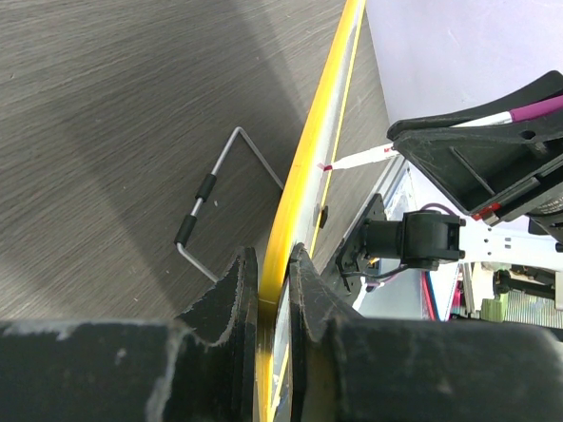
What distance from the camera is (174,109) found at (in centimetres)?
31.2

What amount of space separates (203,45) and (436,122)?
8.52 inches

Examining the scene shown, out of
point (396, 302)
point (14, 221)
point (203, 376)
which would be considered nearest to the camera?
point (203, 376)

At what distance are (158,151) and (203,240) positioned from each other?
0.090 m

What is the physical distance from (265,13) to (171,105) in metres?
0.188

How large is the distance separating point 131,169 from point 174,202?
4.7 cm

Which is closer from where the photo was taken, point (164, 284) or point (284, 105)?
point (164, 284)

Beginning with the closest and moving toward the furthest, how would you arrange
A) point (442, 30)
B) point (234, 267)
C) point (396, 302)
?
point (234, 267)
point (442, 30)
point (396, 302)

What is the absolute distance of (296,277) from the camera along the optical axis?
109 millimetres

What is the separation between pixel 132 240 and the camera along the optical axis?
0.916ft

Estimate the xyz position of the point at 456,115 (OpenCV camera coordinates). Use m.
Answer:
(0.122, -0.066, 0.258)

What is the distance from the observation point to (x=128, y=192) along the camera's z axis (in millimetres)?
276

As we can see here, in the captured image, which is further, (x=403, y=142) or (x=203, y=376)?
(x=403, y=142)

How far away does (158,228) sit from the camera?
0.298 metres

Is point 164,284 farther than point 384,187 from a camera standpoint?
No

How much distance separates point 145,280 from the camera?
288 millimetres

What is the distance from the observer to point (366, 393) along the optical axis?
1.22 inches

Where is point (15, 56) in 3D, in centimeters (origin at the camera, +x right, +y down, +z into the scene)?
(-15.6, -9.1, 21.5)

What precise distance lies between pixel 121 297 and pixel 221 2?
11.24 inches

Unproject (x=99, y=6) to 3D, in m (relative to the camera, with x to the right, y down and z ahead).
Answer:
(-0.127, -0.143, 0.257)

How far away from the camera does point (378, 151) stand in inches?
10.23

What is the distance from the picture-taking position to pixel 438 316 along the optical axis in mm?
991
